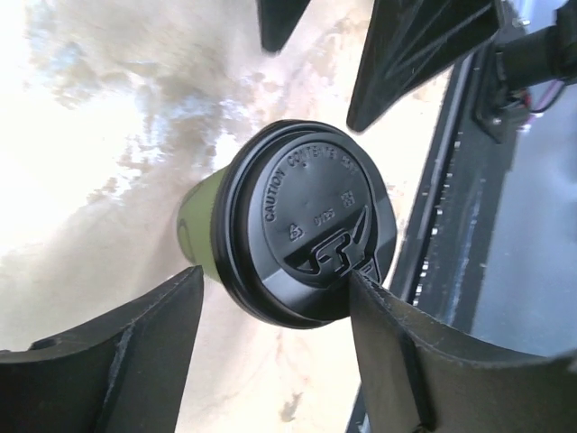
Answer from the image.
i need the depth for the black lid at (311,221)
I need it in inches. Around 5.5 in.
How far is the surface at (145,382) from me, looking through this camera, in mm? About 89 mm from the camera.
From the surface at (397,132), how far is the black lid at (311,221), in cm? It comes to 25.7 cm.
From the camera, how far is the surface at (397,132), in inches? About 14.2 in from the camera.
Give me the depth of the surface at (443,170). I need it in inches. 15.9 in or so.
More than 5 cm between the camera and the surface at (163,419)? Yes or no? yes
